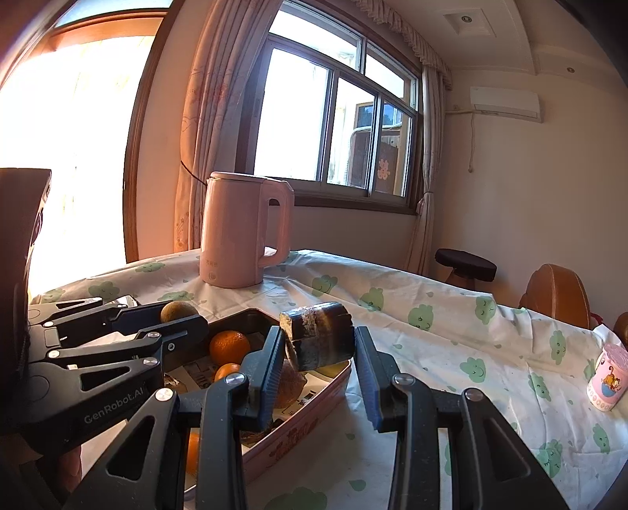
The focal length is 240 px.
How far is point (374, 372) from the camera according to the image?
83mm

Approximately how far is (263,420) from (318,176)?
157.1 centimetres

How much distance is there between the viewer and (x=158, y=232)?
2.982ft

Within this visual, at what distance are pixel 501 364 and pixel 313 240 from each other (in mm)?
1325

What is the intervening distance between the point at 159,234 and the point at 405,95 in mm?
2536

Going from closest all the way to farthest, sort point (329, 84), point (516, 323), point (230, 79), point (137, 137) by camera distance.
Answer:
1. point (516, 323)
2. point (137, 137)
3. point (230, 79)
4. point (329, 84)

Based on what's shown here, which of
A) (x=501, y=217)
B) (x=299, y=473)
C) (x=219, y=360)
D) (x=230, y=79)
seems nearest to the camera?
(x=299, y=473)

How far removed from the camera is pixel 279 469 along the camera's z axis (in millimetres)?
140

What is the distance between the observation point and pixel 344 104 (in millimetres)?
1451

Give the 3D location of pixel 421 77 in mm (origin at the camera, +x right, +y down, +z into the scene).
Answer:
(1089, -2007, 1717)

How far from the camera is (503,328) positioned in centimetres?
30.3

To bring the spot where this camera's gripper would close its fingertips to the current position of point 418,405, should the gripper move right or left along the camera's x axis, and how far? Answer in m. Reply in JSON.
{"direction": "right", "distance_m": 0.030}

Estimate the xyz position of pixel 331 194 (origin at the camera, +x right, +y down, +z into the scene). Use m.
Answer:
(0.102, -0.511, 1.573)

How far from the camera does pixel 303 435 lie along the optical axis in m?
0.170

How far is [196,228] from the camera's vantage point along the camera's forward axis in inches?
36.36

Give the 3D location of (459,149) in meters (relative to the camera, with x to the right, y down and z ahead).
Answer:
(1.504, -1.274, 1.974)

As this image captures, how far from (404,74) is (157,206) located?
250.1 centimetres

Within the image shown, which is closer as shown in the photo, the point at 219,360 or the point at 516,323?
the point at 219,360

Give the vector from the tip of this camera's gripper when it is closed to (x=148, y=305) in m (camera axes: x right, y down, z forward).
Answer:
(-0.121, -0.011, 0.011)

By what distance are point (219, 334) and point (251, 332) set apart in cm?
6.0

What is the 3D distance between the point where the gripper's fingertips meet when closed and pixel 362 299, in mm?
308

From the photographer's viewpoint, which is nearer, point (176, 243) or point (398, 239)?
point (176, 243)

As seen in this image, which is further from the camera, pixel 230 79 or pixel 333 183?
pixel 333 183

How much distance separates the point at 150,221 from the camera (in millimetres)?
870

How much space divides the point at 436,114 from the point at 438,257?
4.675ft

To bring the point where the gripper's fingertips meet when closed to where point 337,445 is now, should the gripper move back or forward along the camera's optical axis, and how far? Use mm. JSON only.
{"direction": "forward", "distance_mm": 38}

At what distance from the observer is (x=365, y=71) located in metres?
1.424
